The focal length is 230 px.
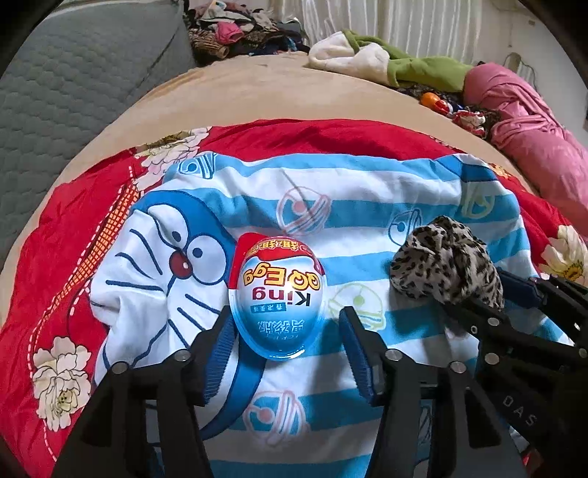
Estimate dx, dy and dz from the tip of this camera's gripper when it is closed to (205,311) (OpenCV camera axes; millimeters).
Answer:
(-55, 4, 6)

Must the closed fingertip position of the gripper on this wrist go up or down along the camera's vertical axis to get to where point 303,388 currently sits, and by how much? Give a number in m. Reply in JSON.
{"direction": "down", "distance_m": 0.042}

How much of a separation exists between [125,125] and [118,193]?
14.22 inches

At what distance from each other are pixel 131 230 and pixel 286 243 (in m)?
0.097

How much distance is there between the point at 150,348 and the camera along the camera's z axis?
0.318 feet

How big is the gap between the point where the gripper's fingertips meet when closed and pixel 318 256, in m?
0.046

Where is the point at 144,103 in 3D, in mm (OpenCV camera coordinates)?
(-447, -456, 475)

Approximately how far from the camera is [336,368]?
117mm

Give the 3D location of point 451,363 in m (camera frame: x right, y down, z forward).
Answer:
(0.061, 0.042, 0.062)

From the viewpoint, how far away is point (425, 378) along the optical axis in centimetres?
6.2

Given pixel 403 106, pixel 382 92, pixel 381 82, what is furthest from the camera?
pixel 381 82

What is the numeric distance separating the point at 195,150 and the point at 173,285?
183 mm

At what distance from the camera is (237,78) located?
1.717ft

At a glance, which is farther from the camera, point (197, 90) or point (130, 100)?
point (130, 100)

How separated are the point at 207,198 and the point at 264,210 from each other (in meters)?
0.038

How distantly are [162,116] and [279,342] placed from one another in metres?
0.490

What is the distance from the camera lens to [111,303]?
0.282 ft

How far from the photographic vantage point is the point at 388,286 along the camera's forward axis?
142 millimetres

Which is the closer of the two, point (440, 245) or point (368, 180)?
point (440, 245)

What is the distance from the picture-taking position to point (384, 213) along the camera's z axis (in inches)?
6.02

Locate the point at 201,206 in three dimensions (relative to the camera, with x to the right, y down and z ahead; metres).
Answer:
(-0.057, -0.029, 0.135)

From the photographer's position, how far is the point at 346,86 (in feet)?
1.513

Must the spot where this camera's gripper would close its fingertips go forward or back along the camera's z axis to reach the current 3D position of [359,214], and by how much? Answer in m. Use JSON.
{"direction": "forward", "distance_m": 0.021}

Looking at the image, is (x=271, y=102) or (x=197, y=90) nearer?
(x=271, y=102)

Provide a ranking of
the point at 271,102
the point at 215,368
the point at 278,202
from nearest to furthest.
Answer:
the point at 215,368, the point at 278,202, the point at 271,102

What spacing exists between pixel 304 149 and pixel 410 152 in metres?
0.112

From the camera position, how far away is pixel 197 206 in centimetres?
13.4
